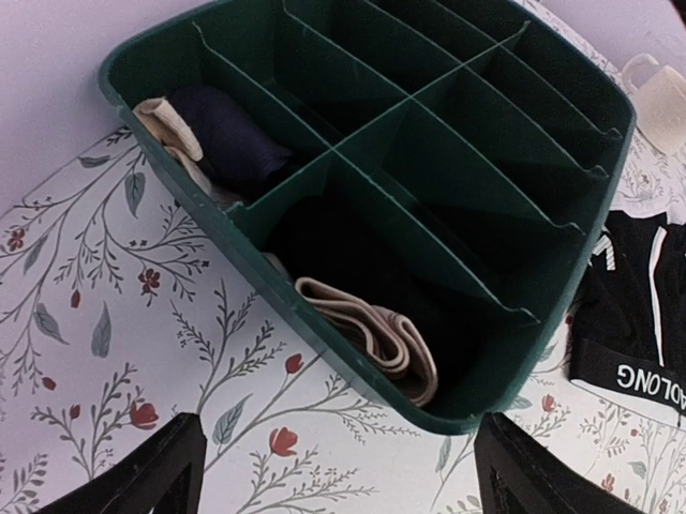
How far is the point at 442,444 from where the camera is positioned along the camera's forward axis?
177 mm

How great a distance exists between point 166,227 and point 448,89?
194 mm

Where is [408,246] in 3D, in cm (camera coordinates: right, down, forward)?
(3.1, -0.2, 16.1)

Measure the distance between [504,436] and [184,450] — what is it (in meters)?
0.08

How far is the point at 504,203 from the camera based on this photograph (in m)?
0.18

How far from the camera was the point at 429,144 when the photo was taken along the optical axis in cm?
19.3

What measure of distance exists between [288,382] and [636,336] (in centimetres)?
26.4

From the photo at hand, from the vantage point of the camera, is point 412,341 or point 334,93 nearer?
point 412,341

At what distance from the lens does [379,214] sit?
162 mm

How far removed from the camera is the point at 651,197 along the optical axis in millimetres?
302

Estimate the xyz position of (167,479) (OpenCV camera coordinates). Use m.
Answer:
(-0.041, 0.055, 0.069)

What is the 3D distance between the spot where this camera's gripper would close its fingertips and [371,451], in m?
0.10

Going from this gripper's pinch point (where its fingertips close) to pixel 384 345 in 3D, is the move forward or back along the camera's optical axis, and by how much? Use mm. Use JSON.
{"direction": "forward", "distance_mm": 44}

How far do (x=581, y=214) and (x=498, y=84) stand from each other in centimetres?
13.3

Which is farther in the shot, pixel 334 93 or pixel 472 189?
pixel 334 93

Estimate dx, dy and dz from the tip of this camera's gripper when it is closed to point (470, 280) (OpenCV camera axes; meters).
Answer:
(0.053, -0.040, 0.051)

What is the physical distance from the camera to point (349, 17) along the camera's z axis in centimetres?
23.1

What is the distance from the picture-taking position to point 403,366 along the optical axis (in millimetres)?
133

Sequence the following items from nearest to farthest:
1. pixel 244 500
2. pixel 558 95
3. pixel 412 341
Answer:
pixel 412 341, pixel 244 500, pixel 558 95

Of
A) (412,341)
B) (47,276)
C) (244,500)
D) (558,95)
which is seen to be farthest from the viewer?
(558,95)

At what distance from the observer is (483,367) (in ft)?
0.45

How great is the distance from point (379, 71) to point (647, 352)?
0.31 m

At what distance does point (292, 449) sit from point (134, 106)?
197 millimetres

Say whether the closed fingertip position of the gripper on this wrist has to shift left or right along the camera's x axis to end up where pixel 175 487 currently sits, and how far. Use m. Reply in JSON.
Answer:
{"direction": "left", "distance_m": 0.044}

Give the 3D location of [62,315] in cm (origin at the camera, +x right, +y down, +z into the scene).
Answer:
(-16.0, 3.7, 16.7)

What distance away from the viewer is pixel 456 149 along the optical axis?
182 millimetres

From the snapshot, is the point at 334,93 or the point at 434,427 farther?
the point at 334,93
